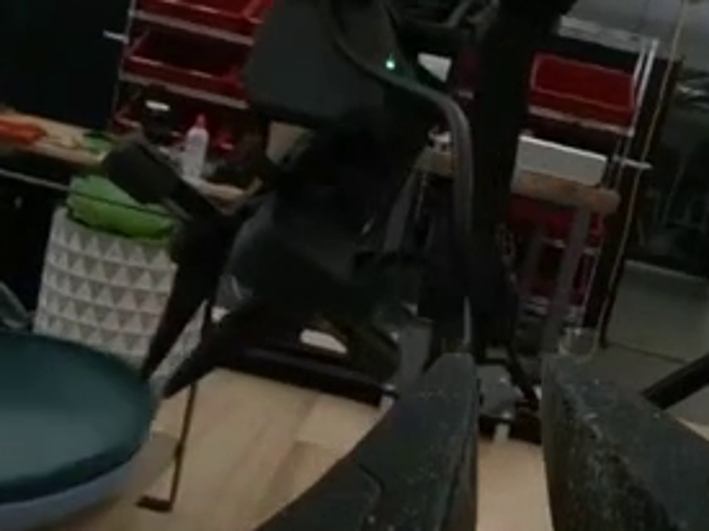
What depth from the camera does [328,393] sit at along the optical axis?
0.790 metres

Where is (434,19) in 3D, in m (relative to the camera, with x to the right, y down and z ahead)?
(0.041, -0.124, 0.417)

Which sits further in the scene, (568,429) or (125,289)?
(125,289)

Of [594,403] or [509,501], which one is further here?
[509,501]

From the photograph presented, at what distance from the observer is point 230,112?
362.5 cm

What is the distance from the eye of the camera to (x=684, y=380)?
30.47 inches

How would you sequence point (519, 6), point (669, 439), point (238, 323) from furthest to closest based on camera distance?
1. point (519, 6)
2. point (238, 323)
3. point (669, 439)

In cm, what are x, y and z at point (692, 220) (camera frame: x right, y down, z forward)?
(200.7, -26.8, 477.1)

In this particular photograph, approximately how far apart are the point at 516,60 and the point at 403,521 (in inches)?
24.97

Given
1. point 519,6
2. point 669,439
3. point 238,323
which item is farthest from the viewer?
point 519,6

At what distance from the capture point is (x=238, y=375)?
78.6 centimetres

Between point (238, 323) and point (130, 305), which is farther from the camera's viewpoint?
point (130, 305)

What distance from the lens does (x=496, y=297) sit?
71.8 centimetres

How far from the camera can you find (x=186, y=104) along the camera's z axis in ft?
11.876

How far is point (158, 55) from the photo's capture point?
146.19 inches

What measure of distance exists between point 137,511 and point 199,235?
0.195m

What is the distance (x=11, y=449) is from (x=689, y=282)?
4954mm

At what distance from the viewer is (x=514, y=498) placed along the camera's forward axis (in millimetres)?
644

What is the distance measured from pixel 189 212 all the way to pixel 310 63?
11.2cm

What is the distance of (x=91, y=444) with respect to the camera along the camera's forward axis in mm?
465

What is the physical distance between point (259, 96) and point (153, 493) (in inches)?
11.81

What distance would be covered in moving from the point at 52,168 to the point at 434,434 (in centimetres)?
286.5

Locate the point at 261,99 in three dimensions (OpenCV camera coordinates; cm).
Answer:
(-3.7, -6.8, 34.7)
